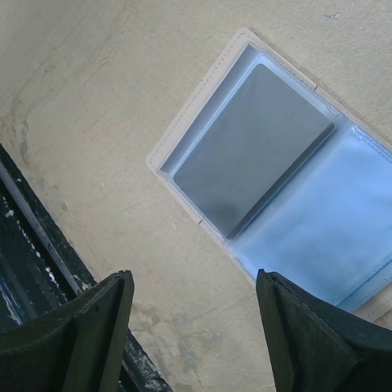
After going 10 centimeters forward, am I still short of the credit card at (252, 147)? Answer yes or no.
no
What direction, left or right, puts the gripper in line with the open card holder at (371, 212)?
right
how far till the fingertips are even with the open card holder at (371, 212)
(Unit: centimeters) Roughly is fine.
3 centimeters
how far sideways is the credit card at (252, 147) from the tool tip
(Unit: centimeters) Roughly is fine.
right 3 centimeters
